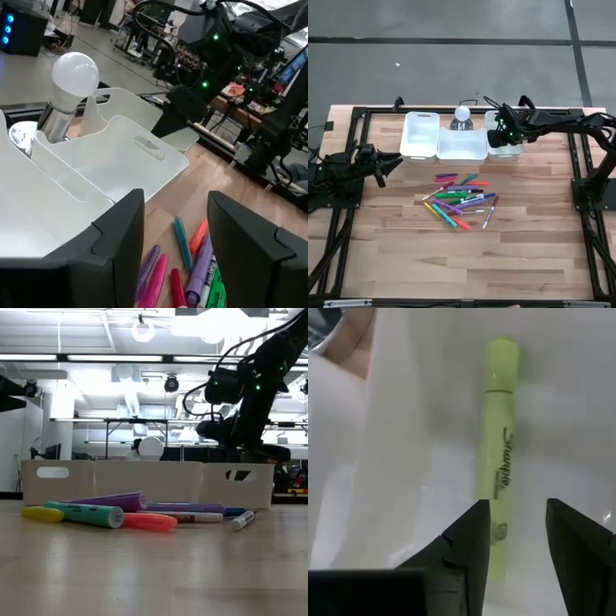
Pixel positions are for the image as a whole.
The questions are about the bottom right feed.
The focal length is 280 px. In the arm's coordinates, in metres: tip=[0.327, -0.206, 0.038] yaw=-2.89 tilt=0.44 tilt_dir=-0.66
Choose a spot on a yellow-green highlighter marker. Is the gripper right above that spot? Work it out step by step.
Yellow-green highlighter marker: at (498, 452)
Spot straight below the gripper: (535, 496)
Offset right in the picture ≈ -0.016 m
Offset up in the picture ≈ 0.024 m
Picture right, in the arm's axes = (cos(yaw), sin(yaw)) = (cos(-2.89), sin(-2.89)) = (-0.969, -0.249)
Picture up, in the arm's axes = (-sin(yaw), cos(yaw)) = (0.249, -0.969)
Move = offset right × picture right + offset up × picture up = -0.016 × (-0.969, -0.249) + 0.024 × (0.249, -0.969) = (0.021, -0.019) m
Goal = tip + move = (0.327, -0.206) + (0.021, -0.019) = (0.348, -0.225) m
Length of the move = √(0.021² + (-0.019)²) = 0.028 m
Lined up (within 0.02 m)? 0.028 ≥ 0.02, so no
